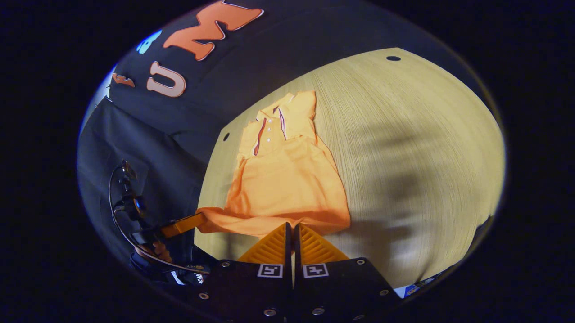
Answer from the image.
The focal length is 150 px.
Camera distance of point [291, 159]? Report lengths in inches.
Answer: about 11.0 inches
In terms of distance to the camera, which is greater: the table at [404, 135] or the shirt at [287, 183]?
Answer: the shirt
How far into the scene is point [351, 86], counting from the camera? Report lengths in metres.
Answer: about 0.283 metres
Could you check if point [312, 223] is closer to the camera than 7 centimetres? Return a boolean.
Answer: false
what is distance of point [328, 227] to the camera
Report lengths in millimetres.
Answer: about 153 millimetres
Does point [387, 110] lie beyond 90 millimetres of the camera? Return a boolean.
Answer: true
